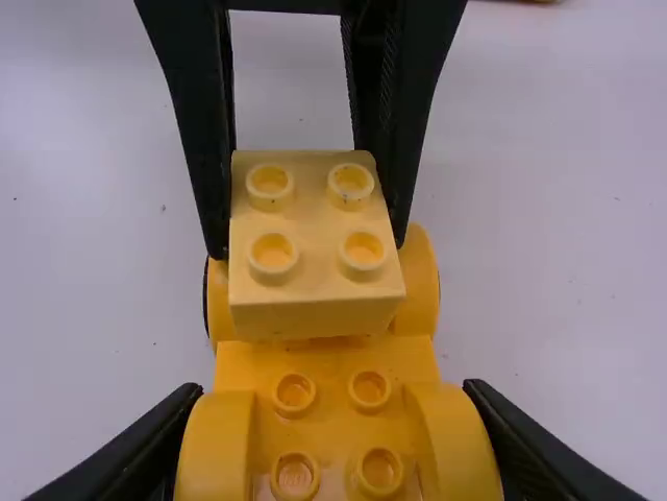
The side-to-side move that centers the gripper on the rounded fenders at [216, 450] is 2 centimetres to the left.
